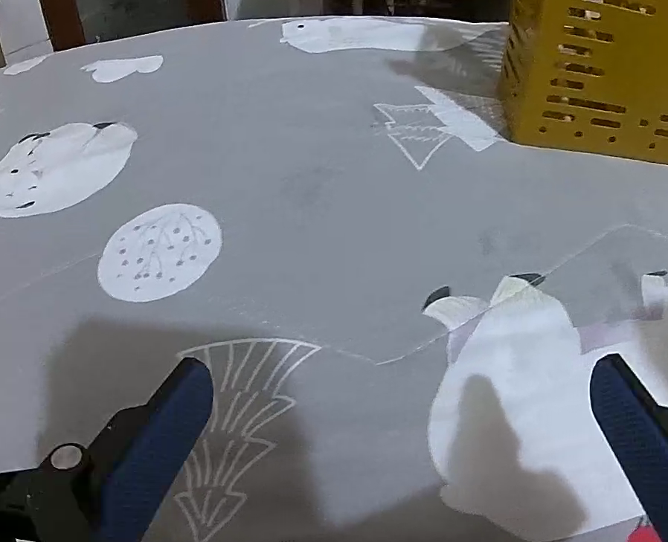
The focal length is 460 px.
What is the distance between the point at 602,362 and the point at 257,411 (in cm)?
10.8

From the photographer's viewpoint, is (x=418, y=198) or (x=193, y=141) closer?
(x=418, y=198)

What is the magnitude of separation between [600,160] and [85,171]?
30.3 centimetres

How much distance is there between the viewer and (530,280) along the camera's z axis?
17.8 centimetres

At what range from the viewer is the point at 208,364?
16.2 cm

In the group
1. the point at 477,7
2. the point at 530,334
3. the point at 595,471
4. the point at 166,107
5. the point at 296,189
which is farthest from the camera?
the point at 477,7

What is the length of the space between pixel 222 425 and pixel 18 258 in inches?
5.87

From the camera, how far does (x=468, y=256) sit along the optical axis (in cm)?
18.8

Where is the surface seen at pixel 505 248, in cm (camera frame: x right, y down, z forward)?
(7.4, -0.9, 18.9)

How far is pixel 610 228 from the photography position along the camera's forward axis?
0.633ft

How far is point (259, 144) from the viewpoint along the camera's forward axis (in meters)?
0.24

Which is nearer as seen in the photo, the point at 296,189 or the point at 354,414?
the point at 354,414

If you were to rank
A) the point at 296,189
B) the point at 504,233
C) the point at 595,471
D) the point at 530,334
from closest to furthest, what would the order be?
the point at 595,471 → the point at 530,334 → the point at 504,233 → the point at 296,189

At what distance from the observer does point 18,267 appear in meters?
0.20

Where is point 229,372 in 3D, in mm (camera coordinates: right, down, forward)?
(-38, 36, 160)

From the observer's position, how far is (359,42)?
0.32m

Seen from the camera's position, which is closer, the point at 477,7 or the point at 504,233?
the point at 504,233

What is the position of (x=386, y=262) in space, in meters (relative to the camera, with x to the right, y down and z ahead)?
(0.022, -0.004, 0.189)

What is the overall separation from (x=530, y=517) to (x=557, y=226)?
133 mm

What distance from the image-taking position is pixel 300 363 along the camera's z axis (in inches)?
6.34

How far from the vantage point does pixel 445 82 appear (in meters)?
0.28

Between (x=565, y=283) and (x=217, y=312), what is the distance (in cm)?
14.2

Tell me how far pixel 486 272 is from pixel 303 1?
3.426 feet
